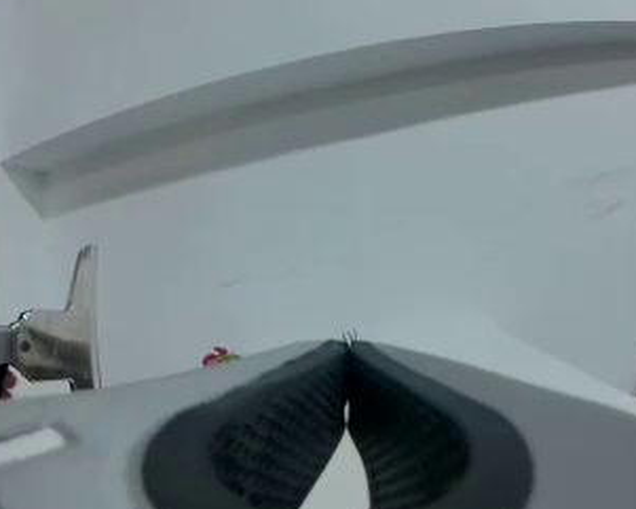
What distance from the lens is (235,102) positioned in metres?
0.736

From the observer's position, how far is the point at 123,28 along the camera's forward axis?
2.105ft

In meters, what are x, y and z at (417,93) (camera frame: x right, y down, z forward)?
(0.261, -0.418, 0.741)

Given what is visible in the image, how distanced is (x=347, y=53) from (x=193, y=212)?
1.779ft

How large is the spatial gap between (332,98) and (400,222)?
1.208ft

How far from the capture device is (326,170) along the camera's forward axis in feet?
2.519

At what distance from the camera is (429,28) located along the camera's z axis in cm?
57.2

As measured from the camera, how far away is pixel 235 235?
79.1cm

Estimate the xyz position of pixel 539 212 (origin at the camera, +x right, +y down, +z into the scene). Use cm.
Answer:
(59.1, -9.1, 73.4)

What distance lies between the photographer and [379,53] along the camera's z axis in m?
0.626

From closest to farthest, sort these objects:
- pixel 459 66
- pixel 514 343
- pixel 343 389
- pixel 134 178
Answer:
1. pixel 343 389
2. pixel 514 343
3. pixel 459 66
4. pixel 134 178

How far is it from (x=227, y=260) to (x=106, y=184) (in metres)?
0.423

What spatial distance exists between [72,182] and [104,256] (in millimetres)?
251

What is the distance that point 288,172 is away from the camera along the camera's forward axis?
0.775 metres

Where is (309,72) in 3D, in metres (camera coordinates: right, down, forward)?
(-0.026, -0.417, 0.661)

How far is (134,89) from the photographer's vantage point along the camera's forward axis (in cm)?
63.8

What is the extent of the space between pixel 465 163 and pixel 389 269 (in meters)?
0.336

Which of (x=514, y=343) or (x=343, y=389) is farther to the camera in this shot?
(x=514, y=343)

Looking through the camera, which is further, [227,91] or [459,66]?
[459,66]

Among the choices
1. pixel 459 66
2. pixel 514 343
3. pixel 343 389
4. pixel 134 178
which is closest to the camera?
pixel 343 389

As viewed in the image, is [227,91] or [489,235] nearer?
[227,91]

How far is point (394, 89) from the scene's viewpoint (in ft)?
2.445

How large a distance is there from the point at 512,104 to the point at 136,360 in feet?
4.119
